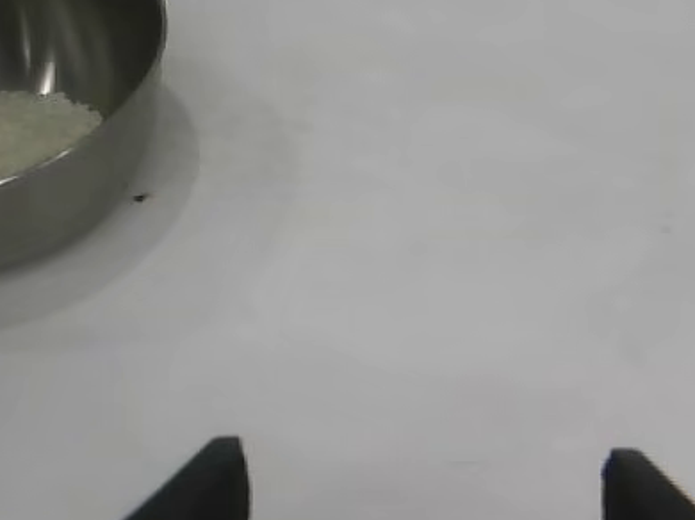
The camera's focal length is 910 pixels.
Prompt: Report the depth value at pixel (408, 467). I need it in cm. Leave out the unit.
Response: 34.5

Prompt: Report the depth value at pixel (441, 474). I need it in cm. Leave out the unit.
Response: 34.3

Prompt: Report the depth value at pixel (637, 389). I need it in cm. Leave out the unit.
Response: 36.1

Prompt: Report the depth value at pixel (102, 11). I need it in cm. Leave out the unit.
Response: 44.2

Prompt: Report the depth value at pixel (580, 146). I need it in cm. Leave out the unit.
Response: 44.6

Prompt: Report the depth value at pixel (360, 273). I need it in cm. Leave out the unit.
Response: 40.2

